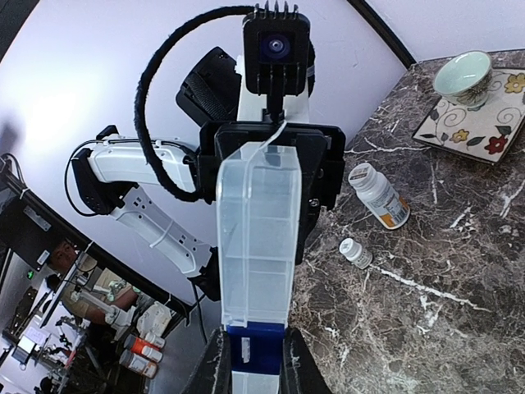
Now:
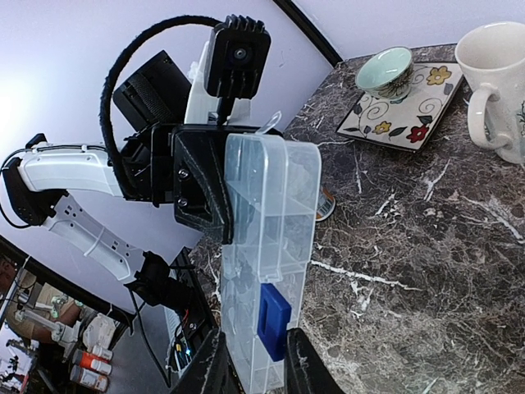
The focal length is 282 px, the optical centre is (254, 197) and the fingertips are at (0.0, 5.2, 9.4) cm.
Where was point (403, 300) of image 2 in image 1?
[471, 319]
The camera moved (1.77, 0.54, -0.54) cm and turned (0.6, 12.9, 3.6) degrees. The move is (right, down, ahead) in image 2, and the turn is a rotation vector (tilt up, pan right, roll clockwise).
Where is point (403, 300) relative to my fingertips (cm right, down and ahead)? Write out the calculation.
Match in image 1: (471, 319)
Lens distortion: too large to triangulate
Estimated depth ≈ 26.2 cm
Right of the camera ≈ 16.0 cm
Down from the camera ≈ 11.0 cm
Offset = (right, down, depth) − fingertips = (16.0, 11.0, 26.2) − (0.0, 5.2, 9.4) = (16.0, 5.8, 16.8) cm
Between the fingers? no
